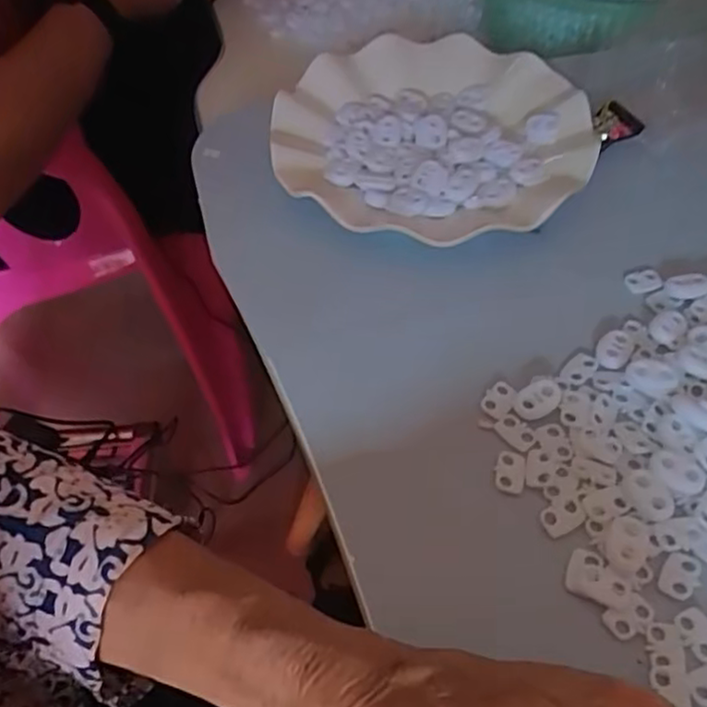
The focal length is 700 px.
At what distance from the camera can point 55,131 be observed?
69.5 cm

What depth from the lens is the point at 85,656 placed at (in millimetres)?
249

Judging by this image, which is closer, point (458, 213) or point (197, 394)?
point (458, 213)

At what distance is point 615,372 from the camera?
0.32m

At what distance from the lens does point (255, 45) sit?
0.79 metres

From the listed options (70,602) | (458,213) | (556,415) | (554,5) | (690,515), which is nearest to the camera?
(70,602)

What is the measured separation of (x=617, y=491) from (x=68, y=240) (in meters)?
0.69

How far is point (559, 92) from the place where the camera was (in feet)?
1.36

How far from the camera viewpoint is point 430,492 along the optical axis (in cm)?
29.4

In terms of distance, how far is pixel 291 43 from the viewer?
0.74m

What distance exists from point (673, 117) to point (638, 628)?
30.3cm

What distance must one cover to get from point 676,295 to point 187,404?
1328mm

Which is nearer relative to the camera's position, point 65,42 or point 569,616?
point 569,616

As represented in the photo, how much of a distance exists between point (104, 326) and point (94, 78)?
2.822ft

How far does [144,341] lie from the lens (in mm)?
1480

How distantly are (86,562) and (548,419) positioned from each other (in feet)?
0.64

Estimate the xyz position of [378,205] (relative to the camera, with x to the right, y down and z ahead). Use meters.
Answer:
(0.014, -0.080, 0.376)

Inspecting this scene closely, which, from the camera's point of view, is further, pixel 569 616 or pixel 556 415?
pixel 556 415

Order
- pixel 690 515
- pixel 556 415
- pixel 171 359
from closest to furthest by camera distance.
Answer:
1. pixel 690 515
2. pixel 556 415
3. pixel 171 359

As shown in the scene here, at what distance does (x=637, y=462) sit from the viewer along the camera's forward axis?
289 mm

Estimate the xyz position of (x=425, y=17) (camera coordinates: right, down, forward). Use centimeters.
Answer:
(6.9, -32.6, 67.9)

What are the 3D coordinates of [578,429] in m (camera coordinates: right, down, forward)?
(0.097, 0.033, 0.300)

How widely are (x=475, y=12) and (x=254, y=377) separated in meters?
0.59
